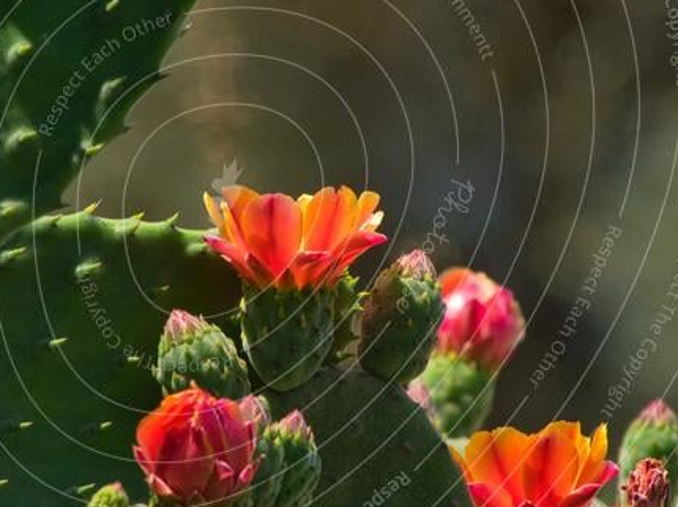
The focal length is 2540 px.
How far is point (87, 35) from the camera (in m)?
1.065
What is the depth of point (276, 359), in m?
1.036
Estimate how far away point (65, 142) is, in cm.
106.6
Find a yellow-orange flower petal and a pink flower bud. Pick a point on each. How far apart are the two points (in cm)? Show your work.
Yellow-orange flower petal: at (294, 233), depth ≈ 103.6 cm
Pink flower bud: at (196, 449), depth ≈ 89.7 cm
Gap in the image plane ≈ 8.6 cm
Depth gap = 103.6 − 89.7 = 13.9 cm
Straight-line distance = √(gap in the image plane² + depth gap²) = √(8.6² + 13.9²) = 16.3 cm
